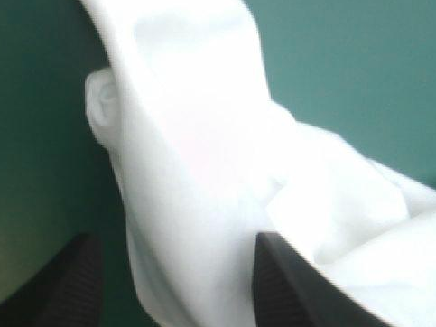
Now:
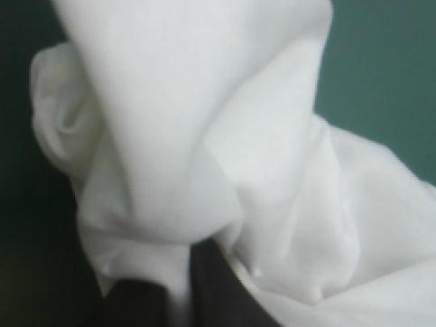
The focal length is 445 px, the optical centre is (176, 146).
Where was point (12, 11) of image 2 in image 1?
[66, 50]
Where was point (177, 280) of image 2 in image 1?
moved
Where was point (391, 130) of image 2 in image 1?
[336, 120]
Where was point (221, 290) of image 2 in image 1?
on the gripper
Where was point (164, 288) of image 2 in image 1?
on the gripper
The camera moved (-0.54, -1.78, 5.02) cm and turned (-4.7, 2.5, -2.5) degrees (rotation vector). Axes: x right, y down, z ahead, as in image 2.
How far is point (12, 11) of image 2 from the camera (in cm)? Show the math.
Same point in image 1: (66, 50)
Lens distortion: small
With the camera's turn undone = (66, 50) rotated by (4.7, -2.5, 2.5) degrees = (48, 4)
Shift in x = 48 − 12 = 36 px
Pixels from centre = 48 − 176 = -128 px
Depth = (focal length × move right − pixels from centre × move ahead) / shift = (445 × (-0.54) − (-128) × 5.02) / 36 = (-240.3 − (-642.56)) / 36 = 402.26 / 36 = 11.2 cm
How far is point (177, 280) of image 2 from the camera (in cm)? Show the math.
Same point in image 1: it moved, so can't triangulate
Estimated depth ≈ 9.2 cm
